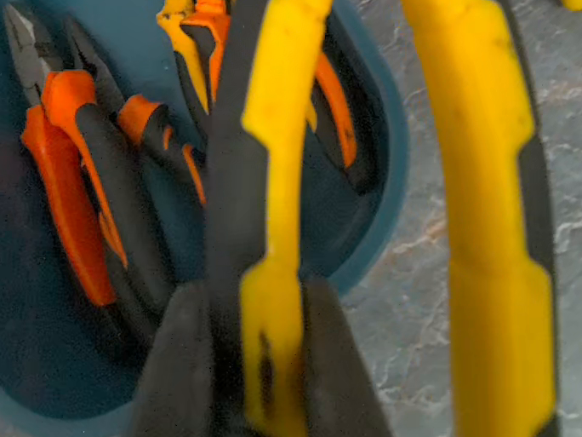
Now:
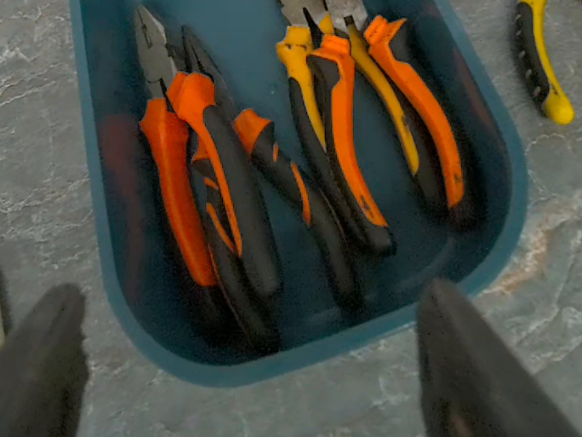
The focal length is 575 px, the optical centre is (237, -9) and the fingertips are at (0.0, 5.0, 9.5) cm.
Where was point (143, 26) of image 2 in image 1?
[13, 27]
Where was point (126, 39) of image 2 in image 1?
out of view
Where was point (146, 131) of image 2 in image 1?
[29, 145]
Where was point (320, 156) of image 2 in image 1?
[209, 135]
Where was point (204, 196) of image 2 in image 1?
[94, 205]
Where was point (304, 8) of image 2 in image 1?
out of view
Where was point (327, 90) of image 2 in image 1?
[207, 60]
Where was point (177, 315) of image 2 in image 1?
[81, 341]
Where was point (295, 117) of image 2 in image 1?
[184, 93]
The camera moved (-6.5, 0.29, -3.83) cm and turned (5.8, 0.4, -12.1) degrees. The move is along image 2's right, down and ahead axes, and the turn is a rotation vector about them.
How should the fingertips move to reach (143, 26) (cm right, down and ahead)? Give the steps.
Match in image 1: (13, 27)
Lens distortion: small
Corrected for the turn = (13, 27) rotated by (-5.8, -0.4, 12.1) degrees = (-2, 37)
Disparity in x = -2 - 143 = -145 px
Pixels from centre = -2 - 237 = -239 px
Depth = (focal length × move right - pixels from centre × move ahead) / disparity = (575 × (-6.5) - (-239) × (-3.83)) / (-145) = (-3737.5 - 915.37) / (-145) = -4652.87 / (-145) = 32.1 cm
Right of the camera ≈ -5.2 cm
Down from the camera ≈ 1.8 cm
Offset = (right, down, depth) - fingertips = (-5.2, 1.8, 32.1) - (0.0, 5.0, 9.5) = (-5.2, -3.2, 22.6) cm
Is that point where the fingertips would close? no
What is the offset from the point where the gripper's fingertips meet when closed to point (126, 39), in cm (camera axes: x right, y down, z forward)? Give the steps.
Match in image 1: out of view, so can't triangulate
Depth by eye ≈ 33.0 cm
Right of the camera ≈ -6.4 cm
Down from the camera ≈ 2.6 cm
Offset = (right, down, depth) - fingertips = (-6.4, 2.6, 33.0) - (0.0, 5.0, 9.5) = (-6.4, -2.4, 23.5) cm
Is that point where the fingertips would close? no
